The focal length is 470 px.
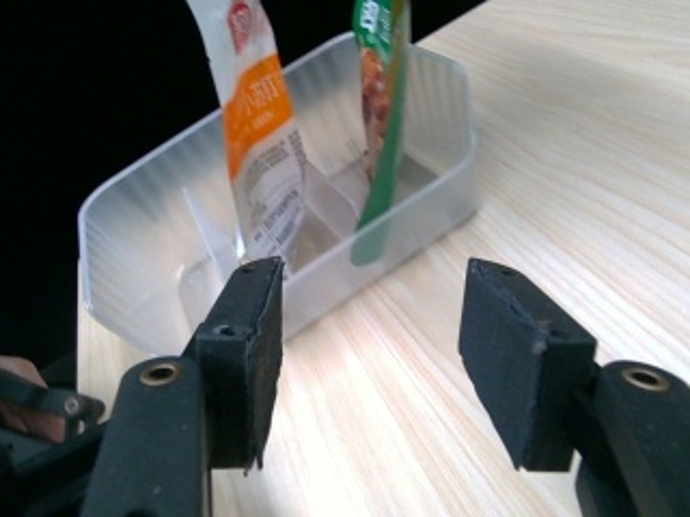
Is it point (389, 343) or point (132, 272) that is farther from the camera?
point (132, 272)

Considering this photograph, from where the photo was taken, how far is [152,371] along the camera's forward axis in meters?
0.068

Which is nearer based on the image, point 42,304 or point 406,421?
point 406,421

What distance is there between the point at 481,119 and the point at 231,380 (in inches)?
13.85

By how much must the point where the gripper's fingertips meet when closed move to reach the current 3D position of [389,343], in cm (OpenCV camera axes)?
(2.1, 4.2, 15.8)

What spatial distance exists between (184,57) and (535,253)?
792mm

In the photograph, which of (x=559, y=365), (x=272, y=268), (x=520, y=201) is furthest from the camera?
(x=520, y=201)

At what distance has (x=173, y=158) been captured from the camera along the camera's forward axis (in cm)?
33.0

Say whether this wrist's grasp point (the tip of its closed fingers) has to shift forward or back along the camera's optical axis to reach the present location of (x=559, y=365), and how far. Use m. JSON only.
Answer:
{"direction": "back", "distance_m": 0.040}

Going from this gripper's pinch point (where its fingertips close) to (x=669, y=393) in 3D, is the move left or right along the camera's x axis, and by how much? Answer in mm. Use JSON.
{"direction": "right", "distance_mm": 40}

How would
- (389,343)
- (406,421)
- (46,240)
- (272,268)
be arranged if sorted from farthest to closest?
(46,240), (389,343), (406,421), (272,268)

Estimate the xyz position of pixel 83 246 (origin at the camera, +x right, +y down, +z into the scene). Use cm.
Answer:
(-16.2, -0.7, 28.2)

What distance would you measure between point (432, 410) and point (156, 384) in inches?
7.64

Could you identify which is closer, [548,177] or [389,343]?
[389,343]

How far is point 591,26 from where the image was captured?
0.404 metres

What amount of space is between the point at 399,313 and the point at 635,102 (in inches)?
8.71

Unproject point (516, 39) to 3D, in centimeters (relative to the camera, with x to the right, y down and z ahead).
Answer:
(15.7, -20.1, 43.3)

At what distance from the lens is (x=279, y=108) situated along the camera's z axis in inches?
10.92

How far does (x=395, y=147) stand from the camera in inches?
9.53

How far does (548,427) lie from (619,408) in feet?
0.051

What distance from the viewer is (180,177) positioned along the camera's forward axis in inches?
13.38

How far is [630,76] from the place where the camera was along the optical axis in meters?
0.345

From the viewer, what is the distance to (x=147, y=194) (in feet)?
1.098

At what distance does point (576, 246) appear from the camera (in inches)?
10.59

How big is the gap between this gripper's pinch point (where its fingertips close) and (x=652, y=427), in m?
0.065

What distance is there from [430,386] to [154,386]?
200 mm

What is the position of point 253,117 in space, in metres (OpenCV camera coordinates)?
(-0.050, -0.078, 0.255)
